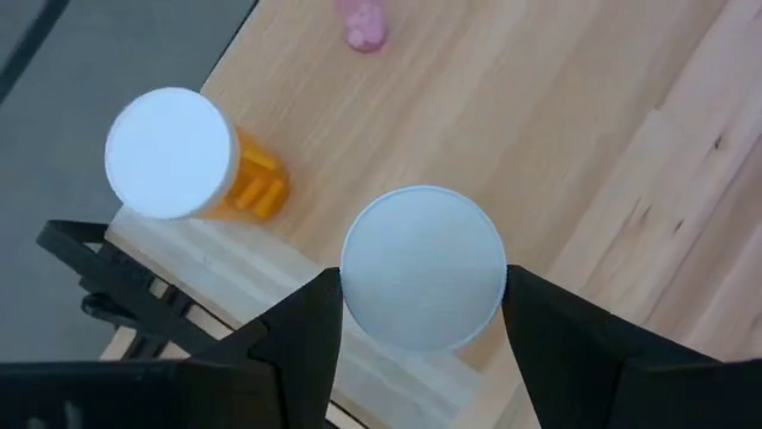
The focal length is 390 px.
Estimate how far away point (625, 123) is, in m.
0.178
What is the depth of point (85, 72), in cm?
129.9
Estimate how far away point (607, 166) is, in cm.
17.7
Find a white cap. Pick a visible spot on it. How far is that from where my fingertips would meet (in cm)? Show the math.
Where the fingertips would meet: pixel (420, 285), depth ≈ 11.0 cm
White cap: pixel (173, 153), depth ≈ 12.6 cm
Ahead = object depth - fingertip depth = 12.6 - 11.0 = 1.6 cm
Right of the fingertips ≈ -8.0 cm
Down from the fingertips ≈ -4.0 cm
Distance = sqrt(ahead^2 + right^2 + down^2) = sqrt(1.6^2 + (-8.0)^2 + (-4.0)^2) = 9.1 cm
